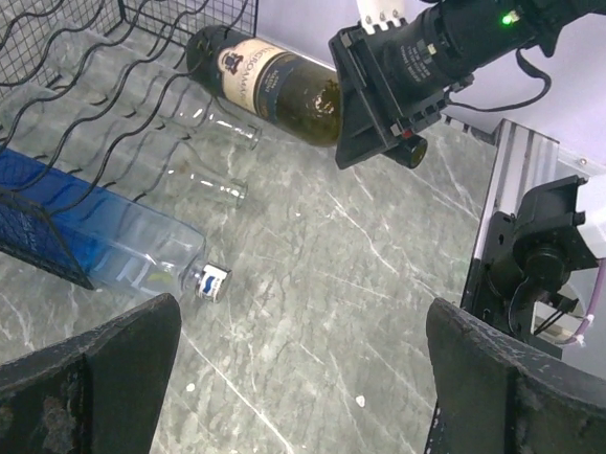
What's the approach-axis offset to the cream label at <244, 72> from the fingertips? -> 34.4 cm
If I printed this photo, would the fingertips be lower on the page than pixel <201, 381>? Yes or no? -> no
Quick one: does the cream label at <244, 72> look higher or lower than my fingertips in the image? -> higher
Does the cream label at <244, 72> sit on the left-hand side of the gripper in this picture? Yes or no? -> yes
